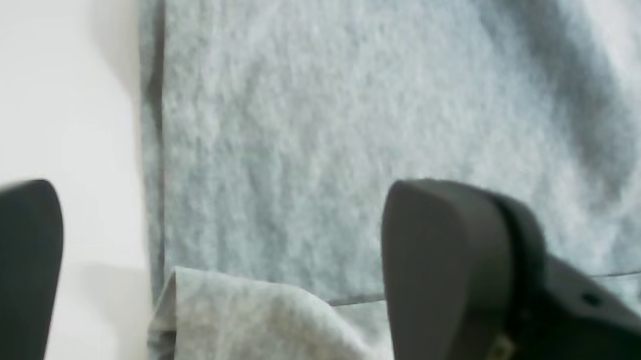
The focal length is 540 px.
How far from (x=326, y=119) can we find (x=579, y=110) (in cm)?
11.0

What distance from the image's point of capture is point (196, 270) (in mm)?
219

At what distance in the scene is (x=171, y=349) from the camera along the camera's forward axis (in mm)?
214

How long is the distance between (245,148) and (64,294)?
0.319 feet

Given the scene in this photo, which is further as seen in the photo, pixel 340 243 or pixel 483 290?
pixel 340 243

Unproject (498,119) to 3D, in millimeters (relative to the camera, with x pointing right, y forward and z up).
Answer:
(74, 250, 24)

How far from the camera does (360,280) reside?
0.23 metres

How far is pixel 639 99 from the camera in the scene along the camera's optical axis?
26.2cm

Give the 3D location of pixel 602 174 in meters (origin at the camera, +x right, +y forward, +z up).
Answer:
(0.120, 0.257, 0.001)

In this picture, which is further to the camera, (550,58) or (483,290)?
(550,58)

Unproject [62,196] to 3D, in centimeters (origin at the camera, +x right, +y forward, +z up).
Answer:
(-10.7, 21.2, -0.6)

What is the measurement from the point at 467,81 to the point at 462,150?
29mm

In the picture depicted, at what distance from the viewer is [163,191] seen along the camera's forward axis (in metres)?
0.22

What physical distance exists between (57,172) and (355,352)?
14.7 cm

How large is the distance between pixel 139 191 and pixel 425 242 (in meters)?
0.16

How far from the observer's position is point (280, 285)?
0.739ft

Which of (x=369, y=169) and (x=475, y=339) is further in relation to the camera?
(x=369, y=169)

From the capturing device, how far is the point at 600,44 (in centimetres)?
26.0

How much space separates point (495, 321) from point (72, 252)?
184 mm

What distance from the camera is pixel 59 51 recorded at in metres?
0.22

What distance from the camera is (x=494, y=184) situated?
248 mm
